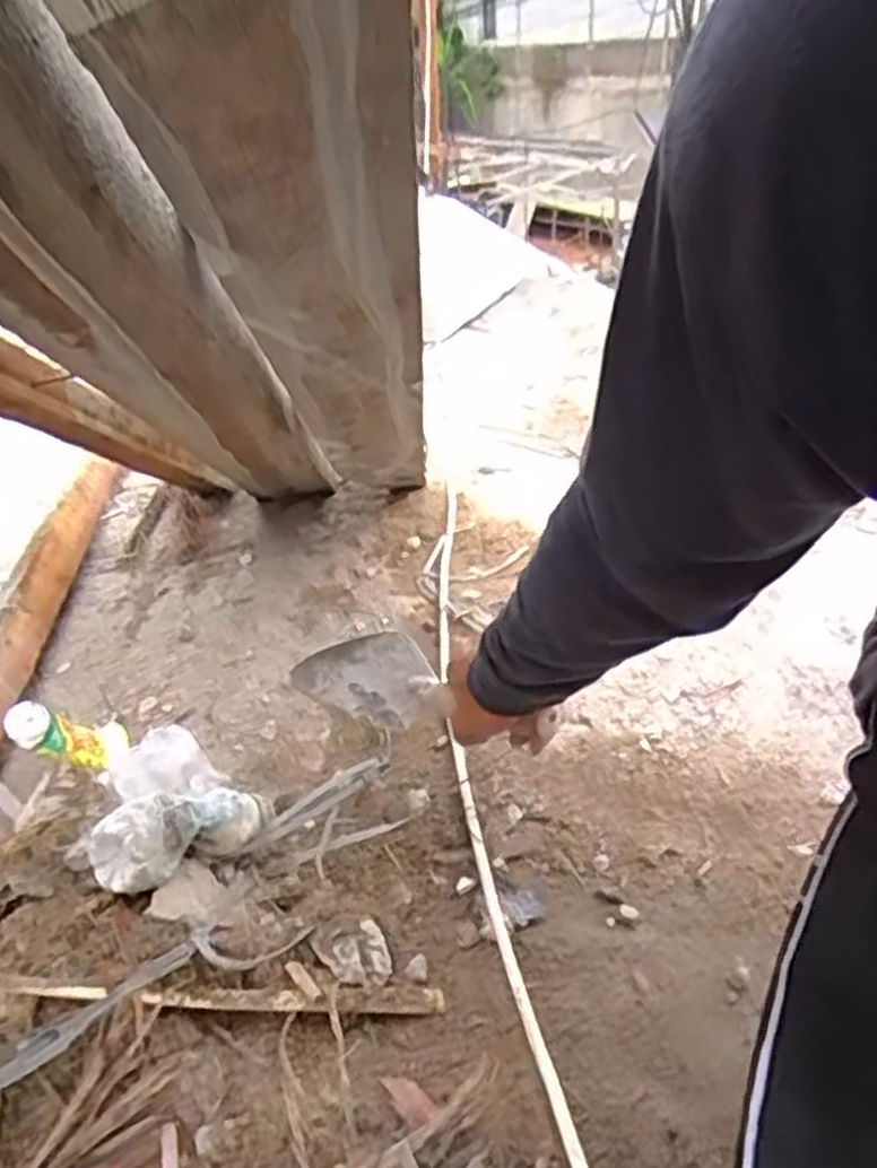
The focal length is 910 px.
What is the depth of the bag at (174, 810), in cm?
67.1
